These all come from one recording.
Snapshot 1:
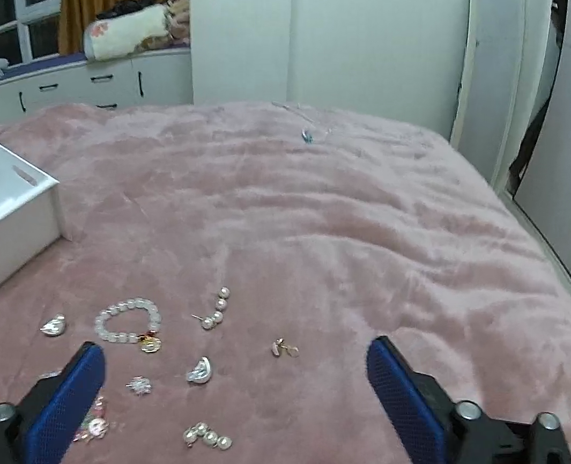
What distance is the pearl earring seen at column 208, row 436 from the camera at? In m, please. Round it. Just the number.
0.23
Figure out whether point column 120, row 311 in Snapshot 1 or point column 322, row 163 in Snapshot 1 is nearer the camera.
point column 120, row 311 in Snapshot 1
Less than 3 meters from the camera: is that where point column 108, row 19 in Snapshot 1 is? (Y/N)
Y.
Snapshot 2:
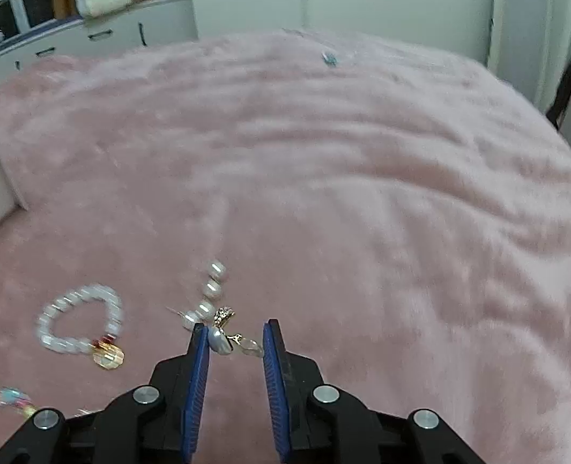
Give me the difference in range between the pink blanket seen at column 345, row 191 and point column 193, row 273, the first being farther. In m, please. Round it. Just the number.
0.05
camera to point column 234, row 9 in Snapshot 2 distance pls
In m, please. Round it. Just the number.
0.96
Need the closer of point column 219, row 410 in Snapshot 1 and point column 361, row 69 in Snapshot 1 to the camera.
point column 219, row 410 in Snapshot 1
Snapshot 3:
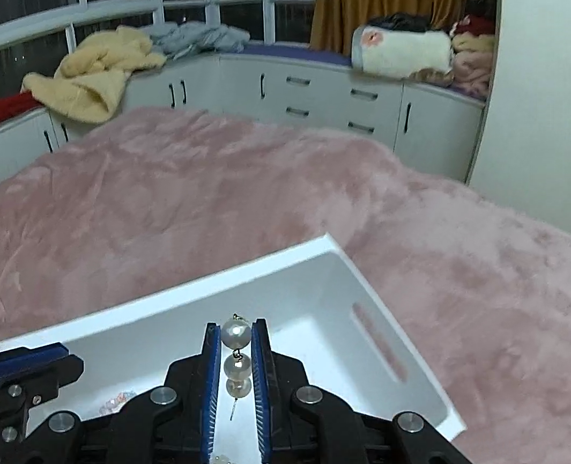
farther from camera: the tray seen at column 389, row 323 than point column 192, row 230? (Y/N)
N.
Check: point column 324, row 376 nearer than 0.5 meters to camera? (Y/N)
Y.
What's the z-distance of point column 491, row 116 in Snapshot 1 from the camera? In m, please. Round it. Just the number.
1.38
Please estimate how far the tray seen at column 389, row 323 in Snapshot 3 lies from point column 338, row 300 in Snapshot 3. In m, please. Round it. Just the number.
0.06
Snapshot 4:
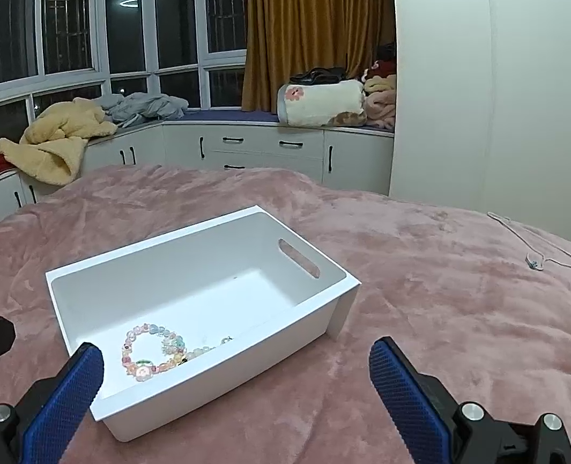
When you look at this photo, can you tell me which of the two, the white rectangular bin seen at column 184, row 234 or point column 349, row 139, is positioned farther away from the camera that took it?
point column 349, row 139
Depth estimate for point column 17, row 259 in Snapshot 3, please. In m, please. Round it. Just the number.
0.40
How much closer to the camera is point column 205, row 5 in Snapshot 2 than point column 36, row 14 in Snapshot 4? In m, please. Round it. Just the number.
0.38
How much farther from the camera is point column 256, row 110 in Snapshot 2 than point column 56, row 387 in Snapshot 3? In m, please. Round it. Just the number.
0.25
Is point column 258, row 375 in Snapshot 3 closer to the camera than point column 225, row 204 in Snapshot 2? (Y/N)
Y.
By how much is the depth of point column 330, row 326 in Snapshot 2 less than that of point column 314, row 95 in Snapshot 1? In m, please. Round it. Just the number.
1.11
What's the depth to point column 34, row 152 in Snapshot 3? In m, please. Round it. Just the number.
1.02
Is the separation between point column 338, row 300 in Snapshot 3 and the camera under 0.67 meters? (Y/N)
Y.
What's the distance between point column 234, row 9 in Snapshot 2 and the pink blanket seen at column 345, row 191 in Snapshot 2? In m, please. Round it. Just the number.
1.04
